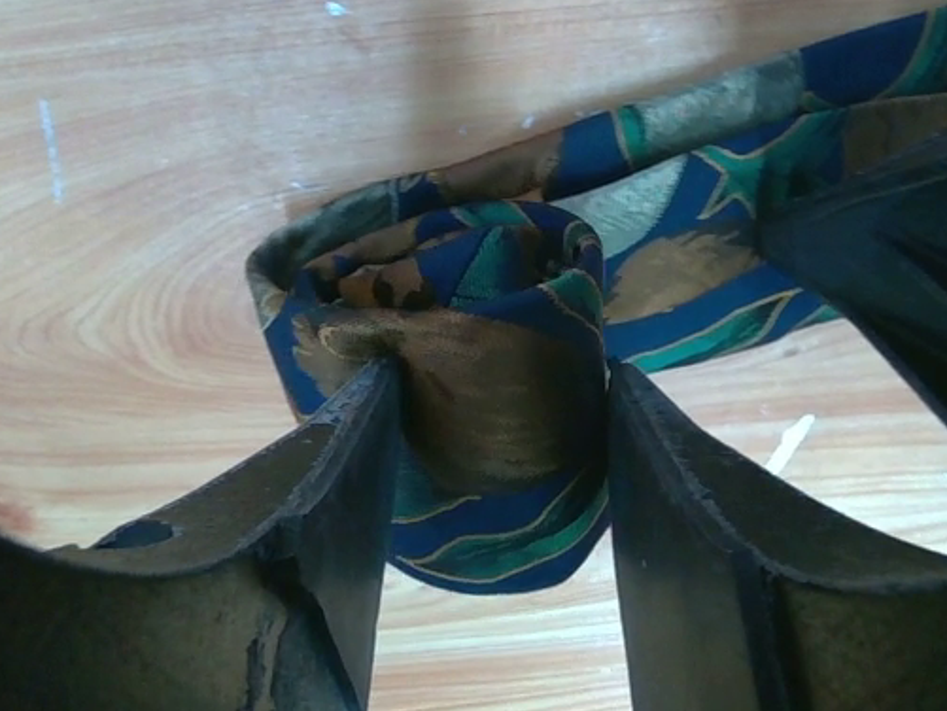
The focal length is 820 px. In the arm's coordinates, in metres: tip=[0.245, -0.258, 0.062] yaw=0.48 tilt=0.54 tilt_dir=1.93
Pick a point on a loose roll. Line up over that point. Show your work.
Loose roll: at (475, 263)
Where the gripper would land: (504, 379)
Offset right in the picture ~ -0.005 m
Offset up in the picture ~ 0.016 m
Picture right, in the arm's axes = (cos(yaw), sin(yaw)) = (cos(0.48), sin(0.48)) = (0.887, 0.462)
Picture up, in the arm's axes = (-sin(yaw), cos(yaw)) = (-0.462, 0.887)
Move = offset right * picture right + offset up * picture up = -0.005 * (0.887, 0.462) + 0.016 * (-0.462, 0.887) = (-0.012, 0.012) m
New position = tip + move = (0.245, -0.258) + (-0.012, 0.012) = (0.233, -0.246) m
Length of the move = sqrt((-0.012)**2 + 0.012**2) = 0.017 m
Lined up already (within 0.02 m)? 0.017 < 0.02, so yes
